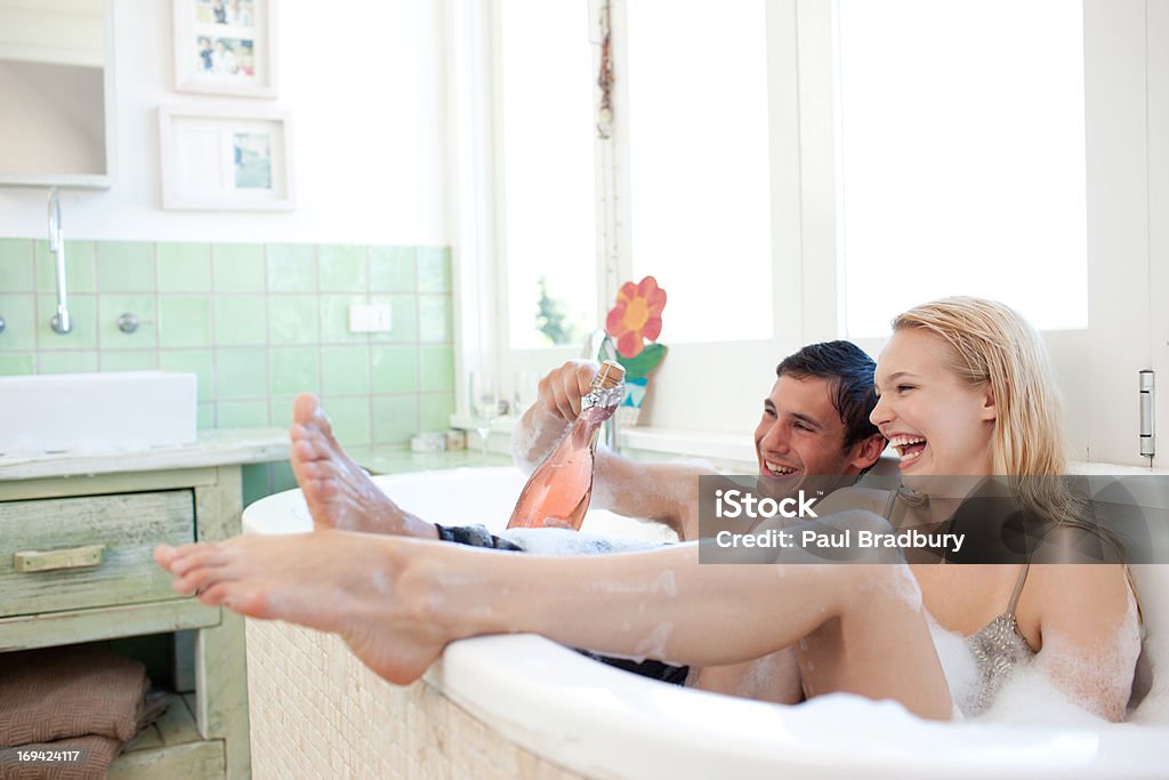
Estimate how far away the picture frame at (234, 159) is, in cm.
267.4
